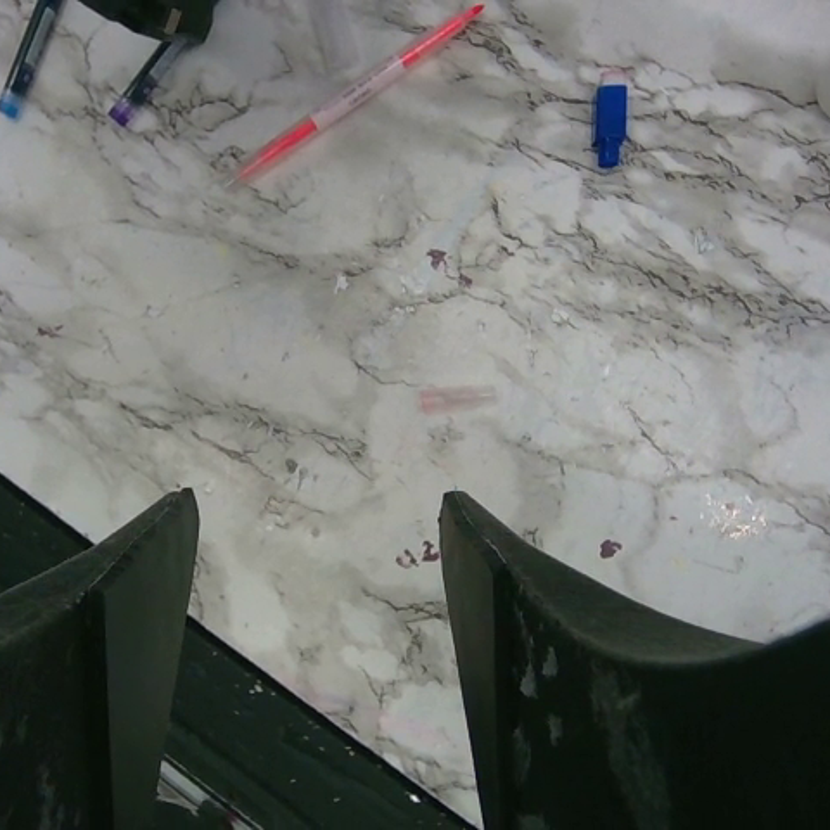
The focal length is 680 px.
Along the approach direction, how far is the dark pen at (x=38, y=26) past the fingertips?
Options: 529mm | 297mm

297mm

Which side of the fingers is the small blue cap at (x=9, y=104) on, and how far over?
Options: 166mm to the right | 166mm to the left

166mm to the left

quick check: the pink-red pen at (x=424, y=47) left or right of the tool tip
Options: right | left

right

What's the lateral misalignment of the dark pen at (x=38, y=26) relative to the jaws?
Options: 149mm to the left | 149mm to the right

149mm to the left

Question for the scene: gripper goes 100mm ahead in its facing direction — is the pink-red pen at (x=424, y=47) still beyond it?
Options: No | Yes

Yes

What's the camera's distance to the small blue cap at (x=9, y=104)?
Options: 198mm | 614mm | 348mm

348mm

